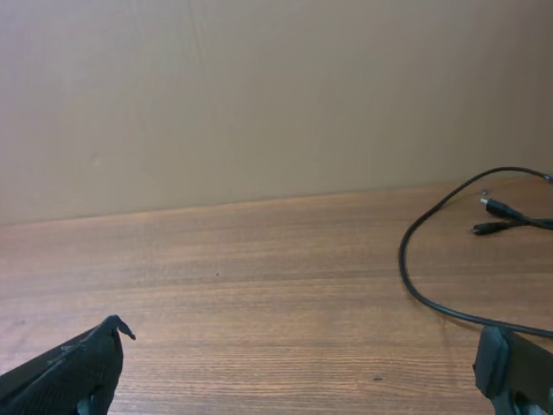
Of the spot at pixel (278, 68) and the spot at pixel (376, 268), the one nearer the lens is the spot at pixel (376, 268).
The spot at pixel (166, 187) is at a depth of 68.4cm.
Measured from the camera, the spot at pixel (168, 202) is 69.7cm away.
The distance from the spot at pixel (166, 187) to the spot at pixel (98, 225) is 13.9cm.
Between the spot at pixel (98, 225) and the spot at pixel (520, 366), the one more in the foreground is the spot at pixel (520, 366).
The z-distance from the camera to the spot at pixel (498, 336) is 8.5cm.
